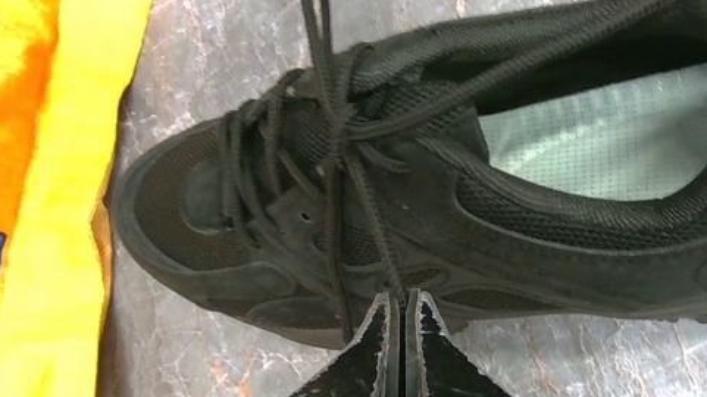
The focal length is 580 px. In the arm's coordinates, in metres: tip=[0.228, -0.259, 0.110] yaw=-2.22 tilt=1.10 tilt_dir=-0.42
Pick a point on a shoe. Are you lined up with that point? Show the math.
Shoe: at (647, 155)
Where the gripper would land if lowered straight down: (462, 311)
Error right in the image ~ 0.059 m
Error up in the image ~ 0.048 m
Image right, in the arm's axes = (cos(yaw), sin(yaw)) = (cos(-2.22), sin(-2.22)) = (-0.605, -0.797)
Image up, in the arm's axes = (-sin(yaw), cos(yaw)) = (0.797, -0.605)
Move = error right * image right + error up * image up = 0.059 * (-0.605, -0.797) + 0.048 * (0.797, -0.605) = (0.003, -0.076) m
New position = tip + move = (0.228, -0.259) + (0.003, -0.076) = (0.231, -0.335) m
Length of the move = sqrt(0.003**2 + (-0.076)**2) = 0.076 m
Lined up (within 0.02 m)? 0.076 >= 0.02, so no
